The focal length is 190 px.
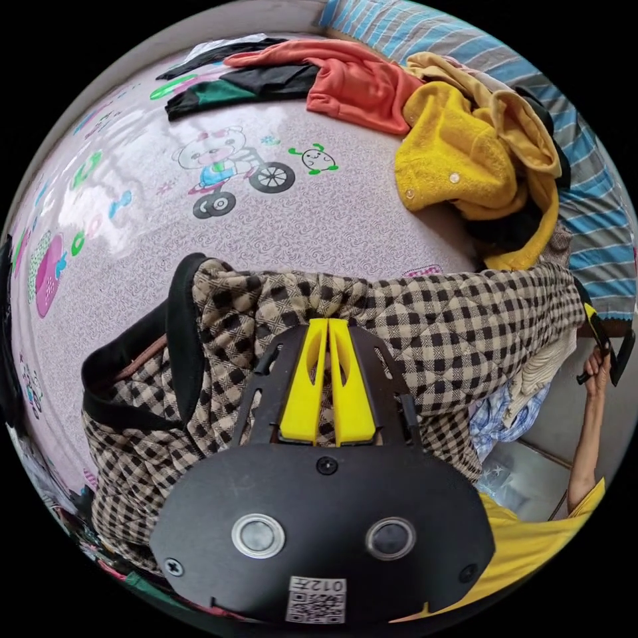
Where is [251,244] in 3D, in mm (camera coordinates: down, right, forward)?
(-76, -67, 161)

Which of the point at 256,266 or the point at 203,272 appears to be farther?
the point at 256,266

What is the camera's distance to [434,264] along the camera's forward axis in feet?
0.73

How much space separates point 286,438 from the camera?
0.06 meters

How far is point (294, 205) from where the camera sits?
0.17 meters

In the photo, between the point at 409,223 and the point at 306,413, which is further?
the point at 409,223

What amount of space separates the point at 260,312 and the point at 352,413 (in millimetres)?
85

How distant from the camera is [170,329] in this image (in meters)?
0.11

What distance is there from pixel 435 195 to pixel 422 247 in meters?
0.07

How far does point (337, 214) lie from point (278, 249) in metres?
0.08

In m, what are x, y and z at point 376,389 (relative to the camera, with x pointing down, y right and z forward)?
(0.028, 0.024, 0.076)

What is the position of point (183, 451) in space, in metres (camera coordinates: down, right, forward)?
(0.119, -0.130, 0.120)

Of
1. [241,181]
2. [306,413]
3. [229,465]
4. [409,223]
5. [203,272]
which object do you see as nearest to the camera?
[229,465]

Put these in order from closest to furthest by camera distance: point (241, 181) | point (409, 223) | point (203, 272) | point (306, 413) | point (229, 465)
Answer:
1. point (229, 465)
2. point (306, 413)
3. point (203, 272)
4. point (241, 181)
5. point (409, 223)

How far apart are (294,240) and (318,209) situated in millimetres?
48

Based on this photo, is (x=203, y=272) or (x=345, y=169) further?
(x=345, y=169)

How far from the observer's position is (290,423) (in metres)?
0.06

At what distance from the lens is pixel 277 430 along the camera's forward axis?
6.3cm

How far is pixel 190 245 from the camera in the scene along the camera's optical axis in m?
0.14

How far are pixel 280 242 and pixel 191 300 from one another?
0.331 ft

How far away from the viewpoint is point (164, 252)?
137 millimetres

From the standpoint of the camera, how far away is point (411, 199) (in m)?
0.20

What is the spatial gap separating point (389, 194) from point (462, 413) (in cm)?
30.0
